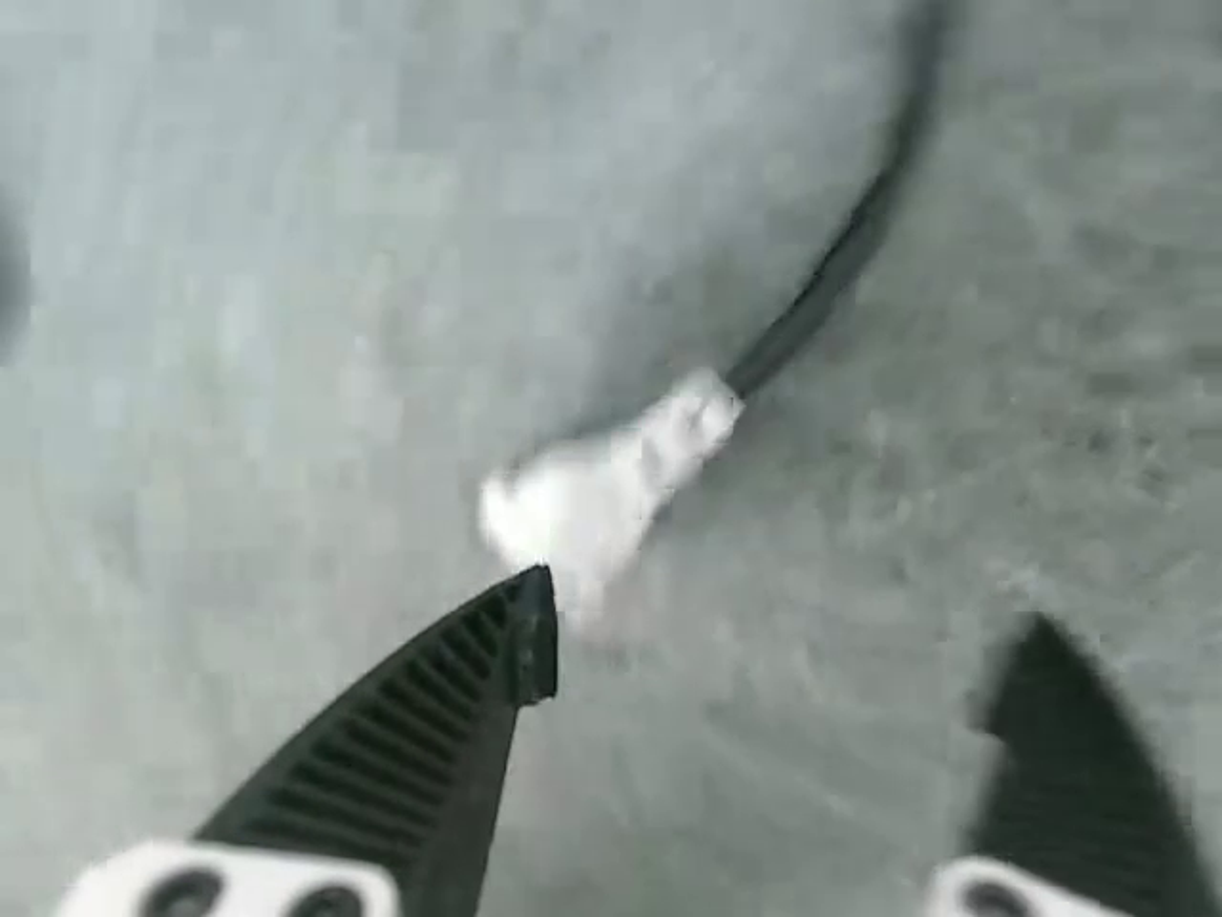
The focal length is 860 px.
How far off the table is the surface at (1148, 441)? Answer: 0 mm
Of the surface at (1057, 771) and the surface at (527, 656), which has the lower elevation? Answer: the surface at (527, 656)
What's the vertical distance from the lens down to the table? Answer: 127 mm
